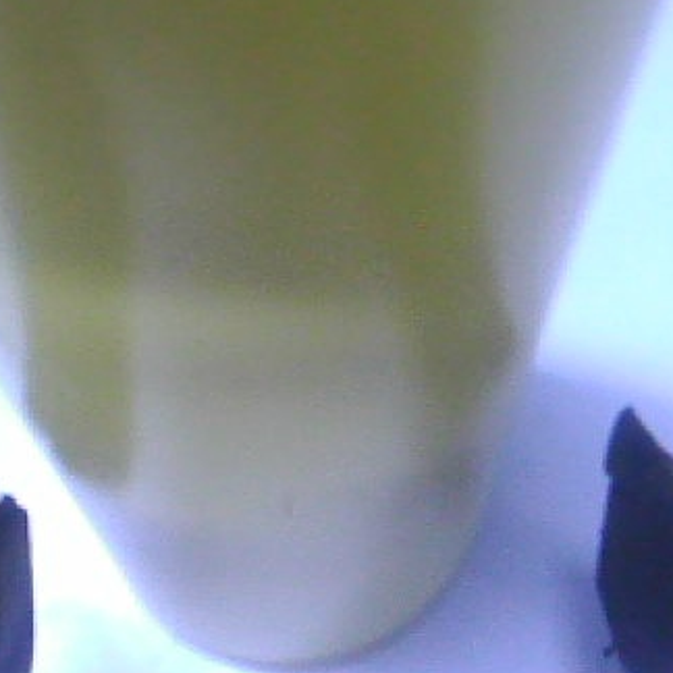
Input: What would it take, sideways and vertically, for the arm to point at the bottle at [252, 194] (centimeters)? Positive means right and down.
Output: (-0.5, -5.2)
